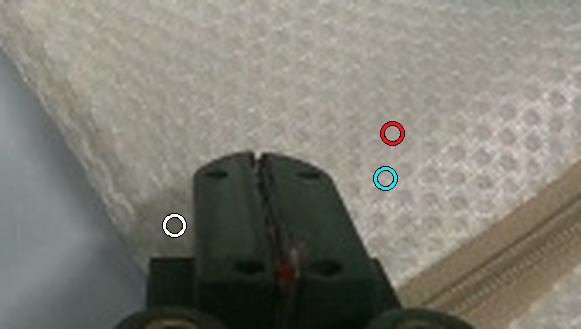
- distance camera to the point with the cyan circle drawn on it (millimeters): 105
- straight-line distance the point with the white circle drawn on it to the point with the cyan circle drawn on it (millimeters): 30
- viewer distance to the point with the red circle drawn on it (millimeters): 112
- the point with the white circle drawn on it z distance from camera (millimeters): 96
